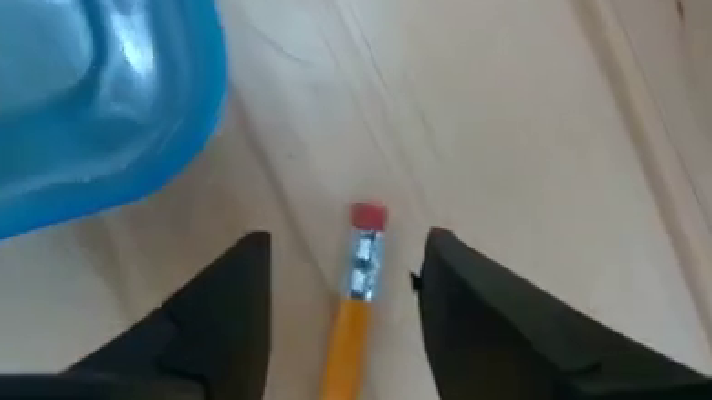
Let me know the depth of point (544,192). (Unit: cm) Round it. About 14 centimetres.
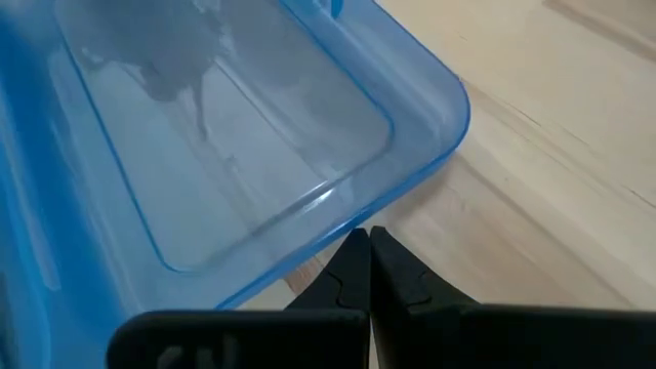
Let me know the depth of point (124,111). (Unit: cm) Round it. About 17 centimetres.
